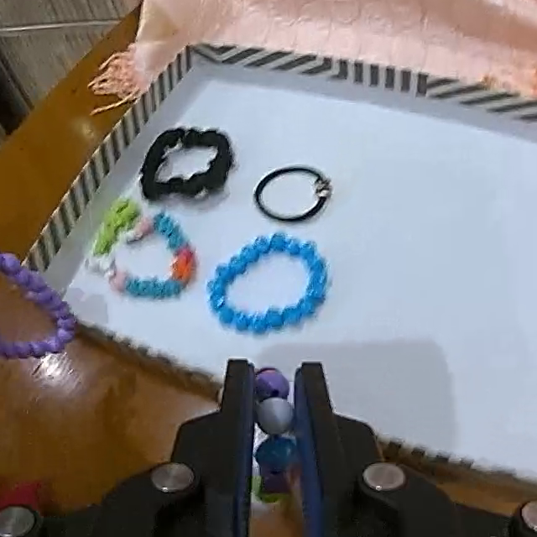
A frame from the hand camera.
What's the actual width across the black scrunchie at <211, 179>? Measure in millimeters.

I'd estimate 61 millimeters.

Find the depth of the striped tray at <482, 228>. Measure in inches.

Around 11.0 inches.

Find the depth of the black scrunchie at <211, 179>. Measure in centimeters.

Close to 31.6 centimeters.

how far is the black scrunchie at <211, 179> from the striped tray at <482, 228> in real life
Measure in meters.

Best guess: 0.165 meters.

